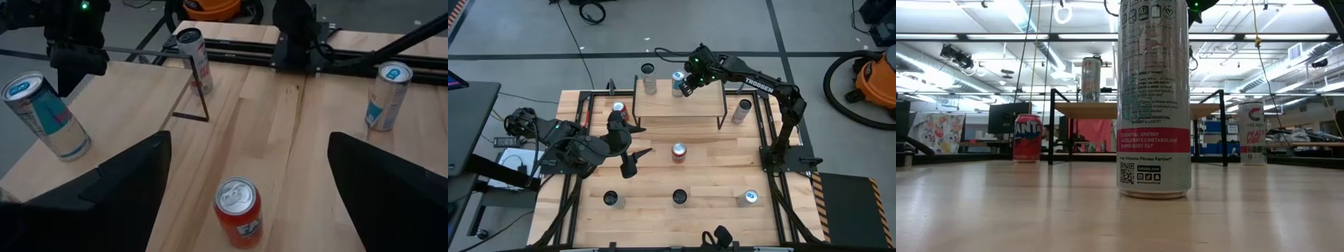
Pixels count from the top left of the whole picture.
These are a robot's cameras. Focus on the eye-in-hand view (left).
Operator: Fingertips to the board near (127, 98): how far?
Robot: 45.0 cm
